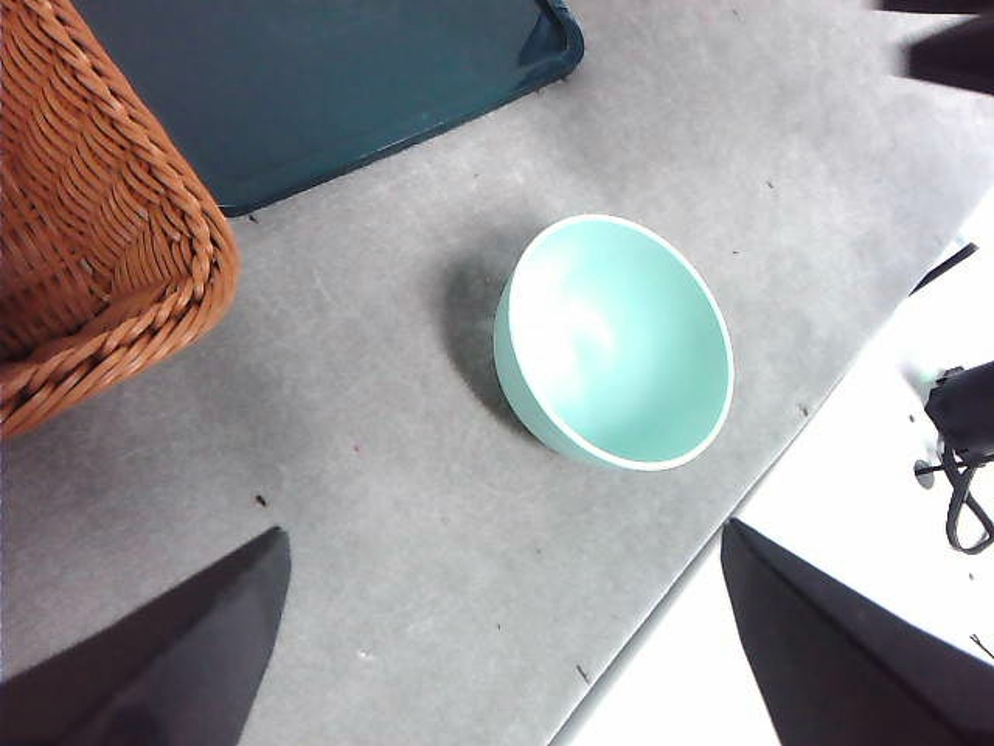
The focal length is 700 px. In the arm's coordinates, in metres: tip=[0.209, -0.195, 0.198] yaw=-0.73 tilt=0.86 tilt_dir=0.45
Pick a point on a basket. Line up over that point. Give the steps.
Basket: at (93, 233)
Spot straight below the gripper: (323, 626)
Error right in the image ~ -0.103 m
Error up in the image ~ 0.128 m
Image right, in the arm's axes = (cos(yaw), sin(yaw)) = (cos(-0.73), sin(-0.73)) = (0.745, -0.667)
Image up, in the arm's axes = (-sin(yaw), cos(yaw)) = (0.667, 0.745)
Move = error right * image right + error up * image up = -0.103 * (0.745, -0.667) + 0.128 * (0.667, 0.745) = (0.009, 0.164) m
Goal = tip + move = (0.209, -0.195) + (0.009, 0.164) = (0.218, -0.031) m
Distance to move = sqrt(0.009**2 + 0.164**2) = 0.164 m
Lined up before moving (within 0.02 m)? 0.164 >= 0.02, so no
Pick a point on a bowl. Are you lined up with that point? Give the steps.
Bowl: at (622, 344)
Spot straight below the gripper: (323, 626)
Error right in the image ~ 0.141 m
Error up in the image ~ 0.146 m
Image right, in the arm's axes = (cos(yaw), sin(yaw)) = (cos(-0.73), sin(-0.73)) = (0.745, -0.667)
Image up, in the arm's axes = (-sin(yaw), cos(yaw)) = (0.667, 0.745)
Move = error right * image right + error up * image up = 0.141 * (0.745, -0.667) + 0.146 * (0.667, 0.745) = (0.202, 0.015) m
Goal = tip + move = (0.209, -0.195) + (0.202, 0.015) = (0.411, -0.180) m
Distance to move = sqrt(0.202**2 + 0.015**2) = 0.203 m
Lined up (within 0.02 m)? 0.203 >= 0.02, so no
